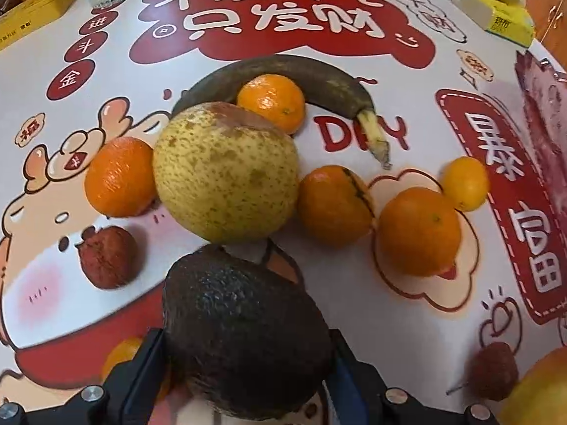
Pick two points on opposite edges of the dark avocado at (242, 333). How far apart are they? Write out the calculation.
Actual size ~ 5.1 cm
Edge pixels: (207, 400), (274, 273)
Apparent size = sqrt((274 - 207)**2 + (400 - 273)**2) = 144 px
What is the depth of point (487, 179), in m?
0.136
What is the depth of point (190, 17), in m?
0.250
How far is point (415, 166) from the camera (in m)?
0.170
